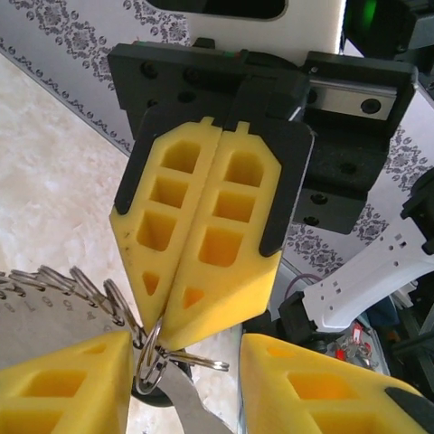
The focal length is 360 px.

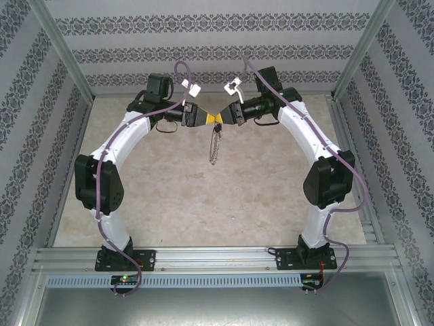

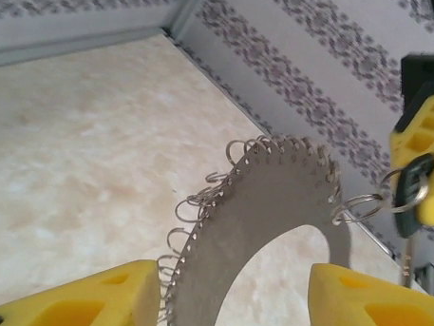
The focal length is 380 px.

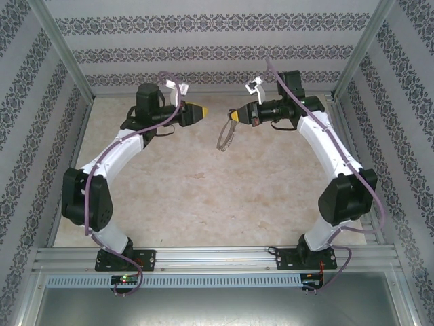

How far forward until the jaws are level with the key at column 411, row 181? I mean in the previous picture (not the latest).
The key at column 411, row 181: 5.5 centimetres.
